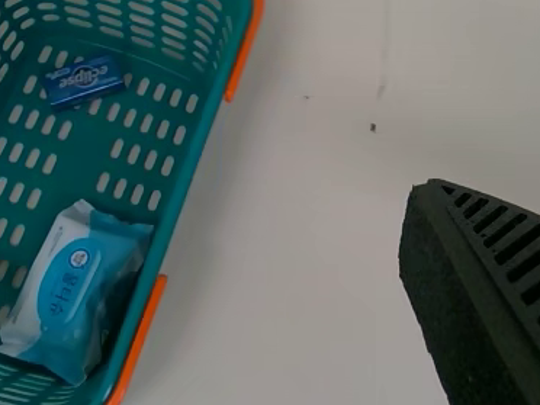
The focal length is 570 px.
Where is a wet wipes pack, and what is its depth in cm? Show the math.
Pixel: (77, 289)
Edges: (40, 365), (114, 218)
Apparent size = sqrt((114 - 40)**2 + (365 - 218)**2) = 165 px
Physical size ~ 13.5 cm
Distance from the camera = focal length * physical size / apparent size = 570 * 13.5 / 165 = 46.6 cm
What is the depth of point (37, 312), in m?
0.465
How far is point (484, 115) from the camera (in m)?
0.464
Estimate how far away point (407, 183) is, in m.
0.439
